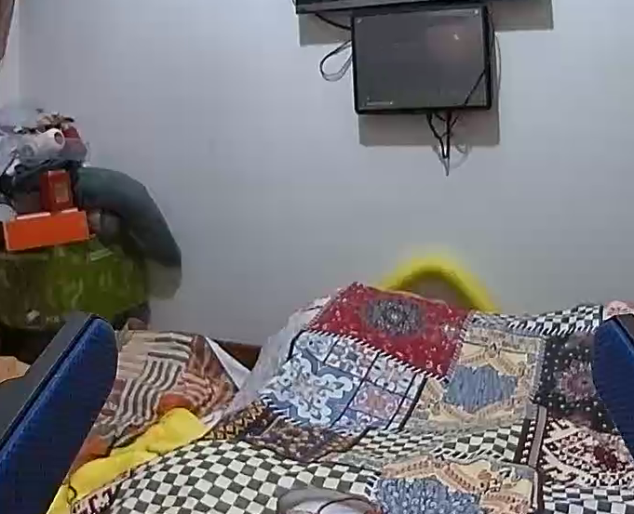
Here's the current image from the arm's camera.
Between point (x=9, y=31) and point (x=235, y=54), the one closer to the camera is point (x=235, y=54).
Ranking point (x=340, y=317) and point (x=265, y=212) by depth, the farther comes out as point (x=265, y=212).
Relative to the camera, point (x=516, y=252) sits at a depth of 5 feet.
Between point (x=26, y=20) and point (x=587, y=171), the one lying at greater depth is point (x=26, y=20).
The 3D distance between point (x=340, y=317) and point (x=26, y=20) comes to 7 feet.
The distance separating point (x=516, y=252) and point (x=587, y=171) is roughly 1 foot.
